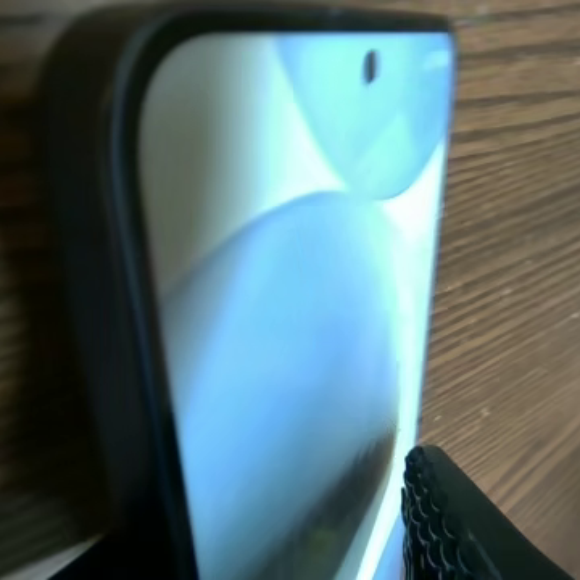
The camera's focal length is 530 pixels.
Q1. Vertical misalignment, gripper frame, to the phone at (245, 121): how much and which way?
a. down by 6.3 cm
b. up by 6.3 cm
A1. b.

Q2. For this image, determine the depth of the phone at (245, 121).
a. 9.1 cm
b. 6.3 cm
A2. b.

Q3. In the left-right direction, how far is the phone at (245, 121) from the fingers? In cm, please.
A3. left by 0.5 cm

